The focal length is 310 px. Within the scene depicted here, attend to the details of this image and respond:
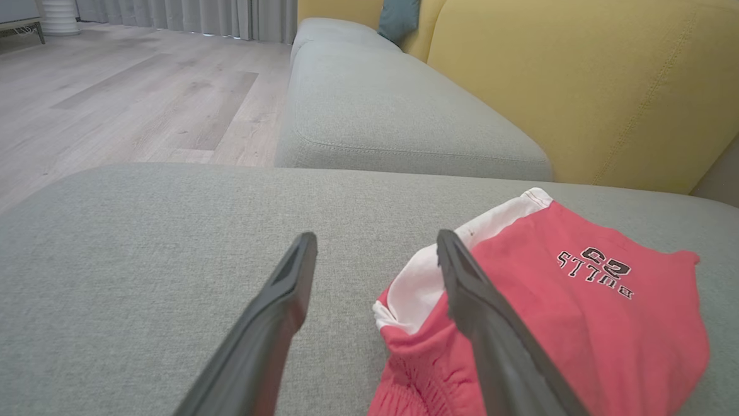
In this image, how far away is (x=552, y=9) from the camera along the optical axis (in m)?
0.729

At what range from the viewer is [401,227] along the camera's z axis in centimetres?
27.8

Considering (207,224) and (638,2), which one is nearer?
(207,224)

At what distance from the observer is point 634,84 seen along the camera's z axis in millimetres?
525

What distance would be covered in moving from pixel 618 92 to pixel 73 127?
5.480 feet

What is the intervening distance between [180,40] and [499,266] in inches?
132.29

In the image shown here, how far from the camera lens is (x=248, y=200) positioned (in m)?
0.293

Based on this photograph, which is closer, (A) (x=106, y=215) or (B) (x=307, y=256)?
(B) (x=307, y=256)

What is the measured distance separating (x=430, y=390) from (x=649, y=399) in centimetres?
11.6

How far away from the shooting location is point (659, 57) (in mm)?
493

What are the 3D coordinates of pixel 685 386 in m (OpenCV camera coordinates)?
(0.175, 0.099, 0.155)

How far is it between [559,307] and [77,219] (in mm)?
352

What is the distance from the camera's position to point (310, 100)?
0.655 m

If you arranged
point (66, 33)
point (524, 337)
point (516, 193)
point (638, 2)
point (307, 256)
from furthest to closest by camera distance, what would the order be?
point (66, 33), point (638, 2), point (516, 193), point (307, 256), point (524, 337)

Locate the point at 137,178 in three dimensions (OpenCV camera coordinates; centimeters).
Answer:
(-23.6, -3.0, 31.0)

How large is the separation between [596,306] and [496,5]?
1.062 m

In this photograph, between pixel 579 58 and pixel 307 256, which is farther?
pixel 579 58

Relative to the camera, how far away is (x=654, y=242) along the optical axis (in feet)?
1.028

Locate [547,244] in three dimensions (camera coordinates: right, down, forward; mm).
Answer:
(155, 32, 263)

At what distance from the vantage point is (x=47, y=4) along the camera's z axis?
6.964 feet

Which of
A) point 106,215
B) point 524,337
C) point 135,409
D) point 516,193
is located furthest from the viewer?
point 516,193

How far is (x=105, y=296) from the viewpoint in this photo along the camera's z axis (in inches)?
7.39

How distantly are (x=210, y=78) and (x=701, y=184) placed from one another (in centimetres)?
223.9
